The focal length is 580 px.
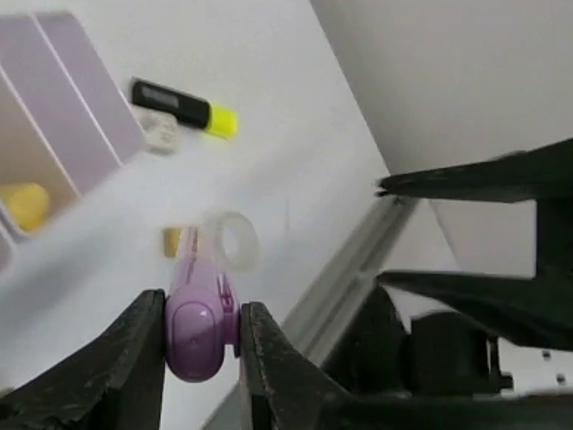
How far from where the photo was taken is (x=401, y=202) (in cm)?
80.0

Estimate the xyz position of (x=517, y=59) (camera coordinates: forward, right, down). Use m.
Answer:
(0.681, 0.256, -0.172)

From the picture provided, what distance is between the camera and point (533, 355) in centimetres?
48.7

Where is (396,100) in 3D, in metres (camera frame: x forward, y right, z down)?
(0.772, 0.140, -0.146)

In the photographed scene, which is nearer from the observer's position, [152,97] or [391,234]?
[152,97]

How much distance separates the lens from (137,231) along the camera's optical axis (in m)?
0.429

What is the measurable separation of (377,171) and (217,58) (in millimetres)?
280

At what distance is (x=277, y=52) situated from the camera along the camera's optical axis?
2.047 ft

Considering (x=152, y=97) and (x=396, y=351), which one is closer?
(x=152, y=97)

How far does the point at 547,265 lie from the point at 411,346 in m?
0.318

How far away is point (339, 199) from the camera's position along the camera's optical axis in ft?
2.156

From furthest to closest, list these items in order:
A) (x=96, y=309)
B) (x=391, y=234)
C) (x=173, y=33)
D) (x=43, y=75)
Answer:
1. (x=391, y=234)
2. (x=173, y=33)
3. (x=96, y=309)
4. (x=43, y=75)

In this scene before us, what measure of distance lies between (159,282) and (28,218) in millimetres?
201

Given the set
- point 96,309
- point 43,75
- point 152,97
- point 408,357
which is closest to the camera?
point 43,75

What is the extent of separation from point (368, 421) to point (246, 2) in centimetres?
61.3

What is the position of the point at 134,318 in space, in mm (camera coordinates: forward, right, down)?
(120, -32, 22)

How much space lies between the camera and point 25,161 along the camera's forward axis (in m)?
0.258

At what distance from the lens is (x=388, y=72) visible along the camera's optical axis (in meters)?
0.761

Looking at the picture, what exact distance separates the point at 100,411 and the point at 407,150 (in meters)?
0.755

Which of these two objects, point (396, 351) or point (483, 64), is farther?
point (483, 64)

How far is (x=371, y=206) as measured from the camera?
713 millimetres

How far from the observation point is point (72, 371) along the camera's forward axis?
3.48 inches
